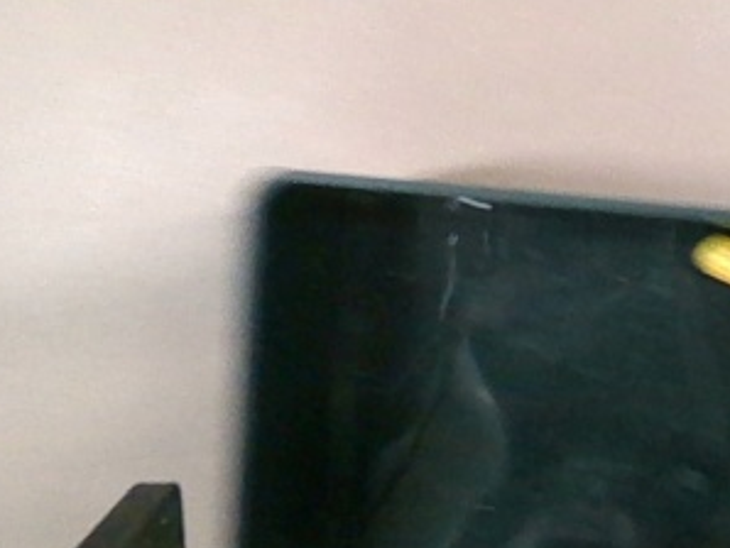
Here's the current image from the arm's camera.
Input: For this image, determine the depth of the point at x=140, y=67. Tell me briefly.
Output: Estimated at 42.0 centimeters.
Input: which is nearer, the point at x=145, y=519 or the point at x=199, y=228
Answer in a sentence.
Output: The point at x=145, y=519 is closest.
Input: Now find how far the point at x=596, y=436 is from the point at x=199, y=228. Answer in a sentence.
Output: My estimate is 18.9 centimeters.
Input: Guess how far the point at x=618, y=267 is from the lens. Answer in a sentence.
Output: It's roughly 37.5 centimeters from the lens.
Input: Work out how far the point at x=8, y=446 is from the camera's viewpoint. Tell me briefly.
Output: 46.2 centimeters or so.
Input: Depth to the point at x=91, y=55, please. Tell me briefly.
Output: About 42.5 centimeters.
